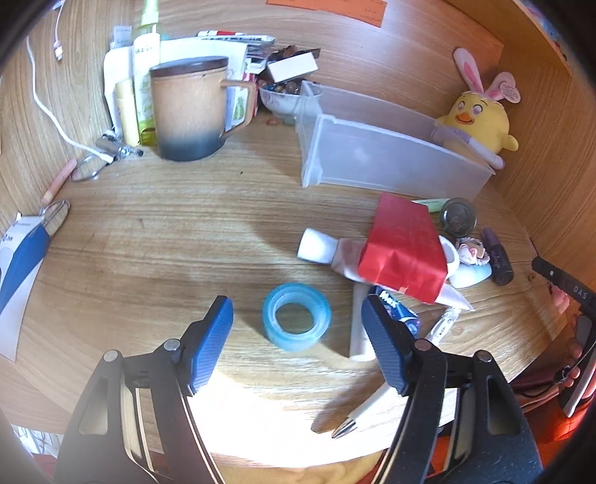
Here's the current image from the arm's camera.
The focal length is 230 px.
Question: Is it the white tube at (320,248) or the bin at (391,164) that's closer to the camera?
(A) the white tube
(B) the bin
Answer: A

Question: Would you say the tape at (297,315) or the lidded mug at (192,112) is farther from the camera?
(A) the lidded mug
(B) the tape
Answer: A

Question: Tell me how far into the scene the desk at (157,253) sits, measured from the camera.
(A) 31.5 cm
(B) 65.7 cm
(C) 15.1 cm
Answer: C

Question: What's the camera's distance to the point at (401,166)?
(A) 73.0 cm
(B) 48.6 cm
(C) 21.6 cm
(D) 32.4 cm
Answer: C

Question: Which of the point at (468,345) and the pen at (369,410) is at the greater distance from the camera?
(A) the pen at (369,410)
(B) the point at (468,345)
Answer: B

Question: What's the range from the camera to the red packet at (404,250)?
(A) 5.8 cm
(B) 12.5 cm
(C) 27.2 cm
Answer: B

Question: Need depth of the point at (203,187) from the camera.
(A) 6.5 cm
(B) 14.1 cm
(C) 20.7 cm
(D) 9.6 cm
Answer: C

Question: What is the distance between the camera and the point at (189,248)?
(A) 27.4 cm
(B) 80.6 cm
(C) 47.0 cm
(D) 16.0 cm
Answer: D

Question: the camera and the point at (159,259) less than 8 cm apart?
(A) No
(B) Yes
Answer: A

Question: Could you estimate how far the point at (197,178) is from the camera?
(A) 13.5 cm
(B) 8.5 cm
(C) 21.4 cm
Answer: C

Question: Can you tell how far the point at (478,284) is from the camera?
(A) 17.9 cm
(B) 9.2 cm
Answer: A

